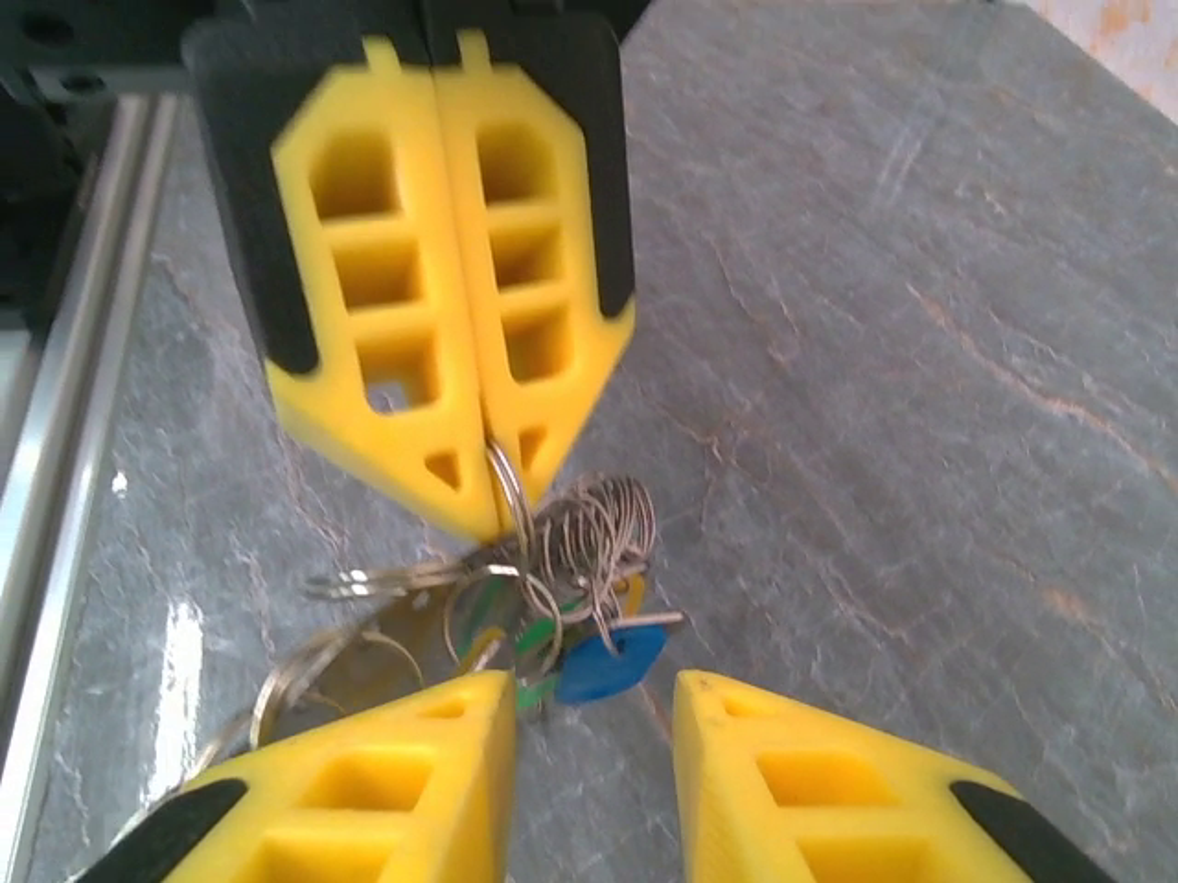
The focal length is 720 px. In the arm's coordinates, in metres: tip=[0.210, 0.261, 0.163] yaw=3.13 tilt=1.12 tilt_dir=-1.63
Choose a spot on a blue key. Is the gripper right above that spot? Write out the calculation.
Blue key: at (599, 668)
Where the gripper would land: (542, 864)
Gap right in the image: about 0.005 m
Gap up in the image: about 0.019 m
Image right, in the arm's axes = (cos(yaw), sin(yaw)) = (cos(3.13), sin(3.13)) = (-1.000, 0.012)
Image up, in the arm's axes = (-sin(yaw), cos(yaw)) = (-0.012, -1.000)
Move = gap right * image right + gap up * image up = 0.005 * (-1.000, 0.012) + 0.019 * (-0.012, -1.000) = (-0.005, -0.019) m
Goal = tip + move = (0.210, 0.261) + (-0.005, -0.019) = (0.205, 0.242) m
Length of the move = sqrt((-0.005)^2 + (-0.019)^2) = 0.01965 m
Lined up (within 0.02 m)? 0.01965 < 0.02, so yes
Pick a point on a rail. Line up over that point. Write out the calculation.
Rail: at (74, 276)
Where the gripper would land: (542, 864)
Gap right in the image: about -0.230 m
Gap up in the image: about 0.232 m
Image right, in the arm's axes = (cos(yaw), sin(yaw)) = (cos(3.13), sin(3.13)) = (-1.000, 0.012)
Image up, in the arm's axes = (-sin(yaw), cos(yaw)) = (-0.012, -1.000)
Move = gap right * image right + gap up * image up = -0.230 * (-1.000, 0.012) + 0.232 * (-0.012, -1.000) = (0.227, -0.235) m
Goal = tip + move = (0.210, 0.261) + (0.227, -0.235) = (0.437, 0.026) m
Length of the move = sqrt(0.227^2 + (-0.235)^2) = 0.327 m
Lined up to begin with (within 0.02 m)? 0.327 >= 0.02, so no
